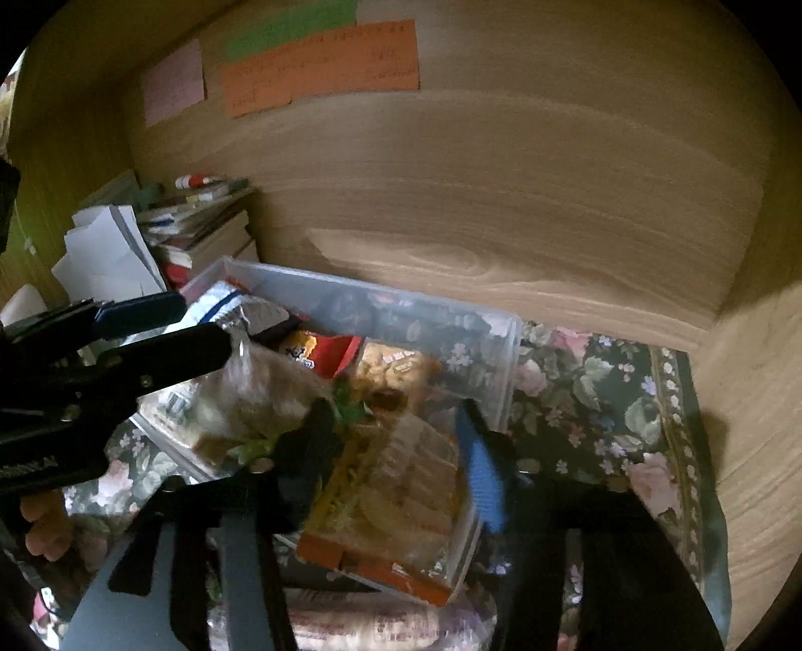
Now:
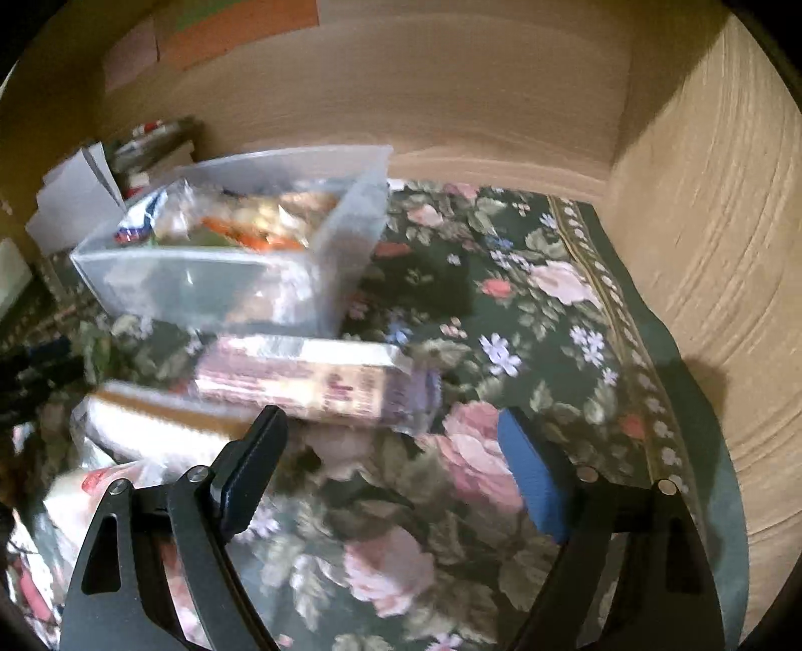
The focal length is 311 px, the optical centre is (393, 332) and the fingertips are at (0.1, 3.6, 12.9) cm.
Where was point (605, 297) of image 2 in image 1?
[685, 498]
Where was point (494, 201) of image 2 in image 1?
[602, 361]
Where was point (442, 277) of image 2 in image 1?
[548, 485]
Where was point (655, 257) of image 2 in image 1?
[741, 445]
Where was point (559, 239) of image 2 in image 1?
[657, 414]
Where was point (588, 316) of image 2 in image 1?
[668, 531]
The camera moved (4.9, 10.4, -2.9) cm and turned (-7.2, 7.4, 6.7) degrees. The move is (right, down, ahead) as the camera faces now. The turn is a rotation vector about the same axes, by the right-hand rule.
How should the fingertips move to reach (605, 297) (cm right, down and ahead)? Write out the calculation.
Same point in image 1: (685, 498)
Lens distortion: too large to triangulate
Depth by eye ≈ 19.2 cm
Right of the camera ≈ 15.8 cm
Down from the camera ≈ -2.6 cm
Offset = (right, down, depth) - fingertips = (15.8, -2.6, 19.2) - (0.1, 3.6, 12.9) = (15.7, -6.2, 6.3) cm
Is that point where the fingertips would close? no
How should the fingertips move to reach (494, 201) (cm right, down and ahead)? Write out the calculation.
Same point in image 1: (602, 361)
Lens distortion: too large to triangulate
Depth by eye ≈ 27.5 cm
Right of the camera ≈ 10.0 cm
Down from the camera ≈ -13.0 cm
Offset = (right, down, depth) - fingertips = (10.0, -13.0, 27.5) - (0.1, 3.6, 12.9) = (9.9, -16.6, 14.6) cm
Is that point where the fingertips would close? no
